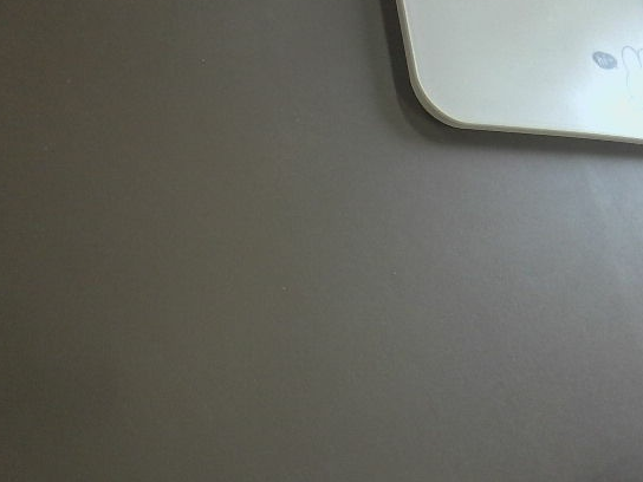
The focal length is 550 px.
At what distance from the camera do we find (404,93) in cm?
37.4

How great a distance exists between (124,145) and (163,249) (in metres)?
0.059

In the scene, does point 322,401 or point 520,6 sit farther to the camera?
point 520,6

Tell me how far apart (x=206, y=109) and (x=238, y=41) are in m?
0.053

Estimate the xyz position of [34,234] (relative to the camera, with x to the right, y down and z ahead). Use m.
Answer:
(-0.136, -0.003, 0.258)

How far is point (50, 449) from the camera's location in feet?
0.767

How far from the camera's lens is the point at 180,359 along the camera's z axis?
10.49 inches

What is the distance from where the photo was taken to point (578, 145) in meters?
0.426

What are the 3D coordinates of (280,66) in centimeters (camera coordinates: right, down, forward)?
(-2.5, -10.7, 34.2)

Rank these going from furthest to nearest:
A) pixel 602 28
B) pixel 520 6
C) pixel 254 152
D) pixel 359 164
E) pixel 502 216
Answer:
pixel 602 28 → pixel 520 6 → pixel 502 216 → pixel 359 164 → pixel 254 152

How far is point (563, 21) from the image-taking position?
46.3cm

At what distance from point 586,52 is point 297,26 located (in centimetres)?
25.9

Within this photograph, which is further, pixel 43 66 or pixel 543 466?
pixel 543 466

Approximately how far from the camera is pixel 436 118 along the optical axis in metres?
0.378

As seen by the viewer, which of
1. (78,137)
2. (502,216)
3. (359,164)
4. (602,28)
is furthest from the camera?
(602,28)

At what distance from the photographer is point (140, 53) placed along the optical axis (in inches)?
12.10

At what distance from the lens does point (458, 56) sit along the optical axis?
1.320 ft

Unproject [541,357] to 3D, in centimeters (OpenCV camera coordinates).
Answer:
(14.1, 7.5, 35.2)

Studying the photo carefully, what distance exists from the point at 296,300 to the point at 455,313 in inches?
4.09

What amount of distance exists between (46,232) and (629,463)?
37.4 cm

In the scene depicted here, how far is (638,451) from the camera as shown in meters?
0.360

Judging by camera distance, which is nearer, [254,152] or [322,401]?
[322,401]

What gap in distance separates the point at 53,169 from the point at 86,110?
0.038 m
